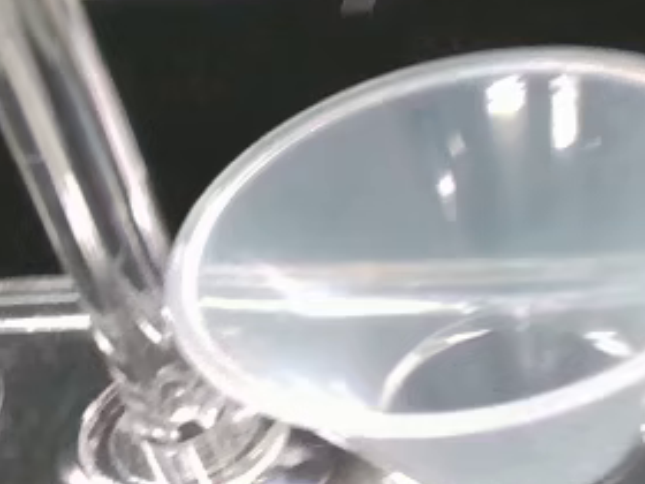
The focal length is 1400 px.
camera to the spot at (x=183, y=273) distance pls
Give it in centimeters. 21.5 cm
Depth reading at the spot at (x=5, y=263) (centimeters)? 63.9 cm
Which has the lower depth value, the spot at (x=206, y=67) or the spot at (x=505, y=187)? the spot at (x=505, y=187)
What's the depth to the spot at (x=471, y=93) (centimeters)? 23.3 cm
